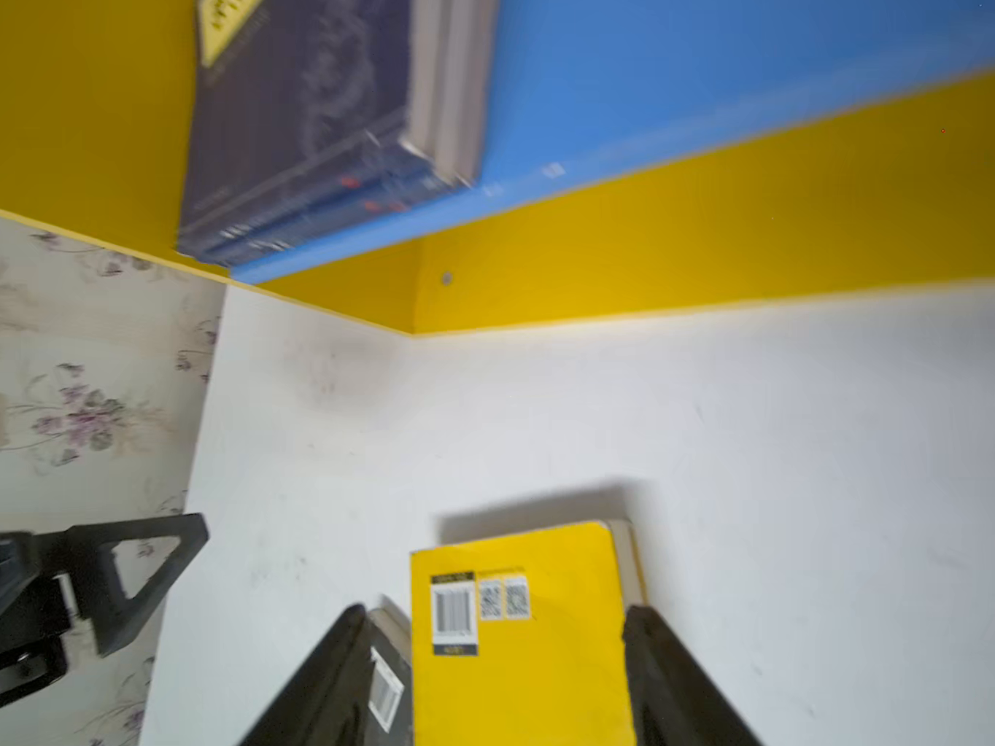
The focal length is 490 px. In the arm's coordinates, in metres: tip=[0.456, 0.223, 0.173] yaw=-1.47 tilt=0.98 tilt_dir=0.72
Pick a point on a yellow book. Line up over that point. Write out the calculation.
Yellow book: pixel (524, 674)
Spot straight below the gripper: (732, 557)
Error right in the image: about -0.099 m
Error up in the image: about -0.055 m
Image right, in the arm's axes = (cos(yaw), sin(yaw)) = (cos(-1.47), sin(-1.47)) = (0.101, -0.995)
Image up, in the arm's axes = (-sin(yaw), cos(yaw)) = (0.995, 0.101)
Move = error right * image right + error up * image up = -0.099 * (0.101, -0.995) + (-0.055) * (0.995, 0.101) = (-0.065, 0.093) m
New position = tip + move = (0.456, 0.223) + (-0.065, 0.093) = (0.391, 0.316) m
Distance to move = sqrt((-0.065)^2 + 0.093^2) = 0.113 m
Lined up before moving (within 0.02 m)? 0.113 >= 0.02, so no
